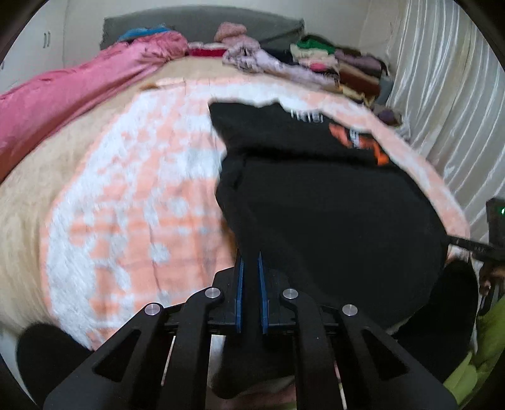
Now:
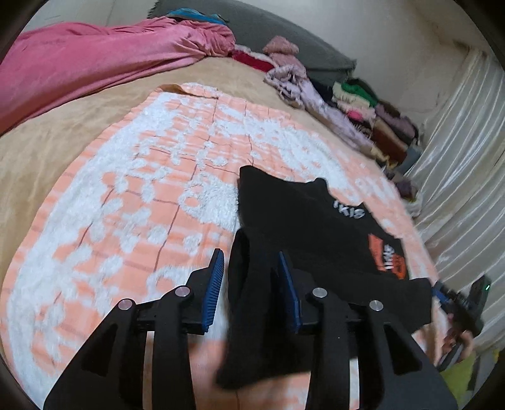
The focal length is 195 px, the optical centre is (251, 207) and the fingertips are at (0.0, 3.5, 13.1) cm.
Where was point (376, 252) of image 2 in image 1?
[339, 133]
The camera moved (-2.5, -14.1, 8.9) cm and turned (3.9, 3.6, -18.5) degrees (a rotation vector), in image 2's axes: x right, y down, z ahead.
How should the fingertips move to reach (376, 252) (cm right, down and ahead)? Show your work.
In image 1: (339, 133)
Lens distortion: too large to triangulate
Depth ≈ 27.6 cm
Right of the camera ≈ 21.5 cm
Down from the camera ≈ 7.8 cm
From the fingertips = (right, down, depth) − fingertips = (21.5, 7.8, 27.6) − (0.0, 3.5, 13.1) = (21.5, 4.3, 14.5) cm
If I closed now, would that point be between the fingertips? no
